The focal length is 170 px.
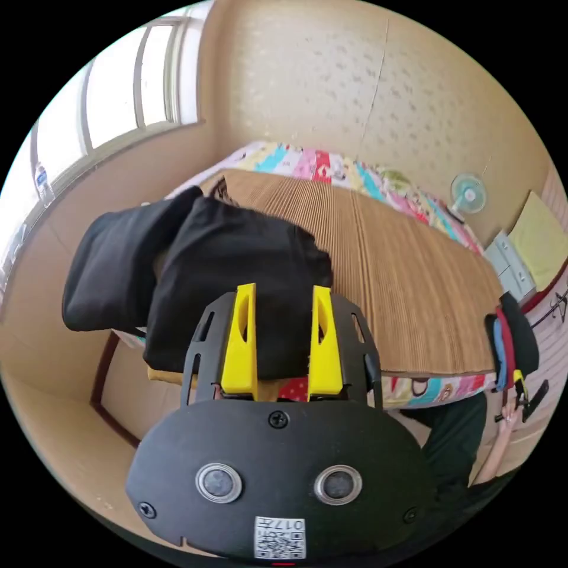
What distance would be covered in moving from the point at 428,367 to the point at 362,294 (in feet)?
0.950

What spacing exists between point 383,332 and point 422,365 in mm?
156

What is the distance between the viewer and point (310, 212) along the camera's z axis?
0.640 m

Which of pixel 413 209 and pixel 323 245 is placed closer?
pixel 323 245

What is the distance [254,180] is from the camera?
765 millimetres

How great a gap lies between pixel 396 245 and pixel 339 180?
61.0 centimetres

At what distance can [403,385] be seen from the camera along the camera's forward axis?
31.8 centimetres

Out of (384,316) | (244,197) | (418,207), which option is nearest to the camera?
(384,316)

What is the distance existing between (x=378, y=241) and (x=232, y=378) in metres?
0.698

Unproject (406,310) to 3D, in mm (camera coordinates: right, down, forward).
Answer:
(363, 60, 427)

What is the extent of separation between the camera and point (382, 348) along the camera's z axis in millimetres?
359

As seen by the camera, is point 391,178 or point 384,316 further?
point 391,178

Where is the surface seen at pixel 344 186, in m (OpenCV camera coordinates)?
(0.343, -0.619, 0.848)

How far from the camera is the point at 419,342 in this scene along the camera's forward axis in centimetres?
37.3

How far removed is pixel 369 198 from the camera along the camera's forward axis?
2.670 feet

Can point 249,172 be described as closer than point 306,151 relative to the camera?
Yes

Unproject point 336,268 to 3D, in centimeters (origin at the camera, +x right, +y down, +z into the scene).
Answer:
(15.0, -6.5, 48.2)

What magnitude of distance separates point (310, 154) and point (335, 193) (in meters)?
0.734

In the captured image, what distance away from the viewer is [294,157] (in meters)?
1.042

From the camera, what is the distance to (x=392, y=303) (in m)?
0.437

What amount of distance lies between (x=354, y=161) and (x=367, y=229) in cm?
112.0

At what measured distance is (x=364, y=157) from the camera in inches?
44.40

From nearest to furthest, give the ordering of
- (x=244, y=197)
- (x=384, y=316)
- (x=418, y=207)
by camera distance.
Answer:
1. (x=384, y=316)
2. (x=244, y=197)
3. (x=418, y=207)
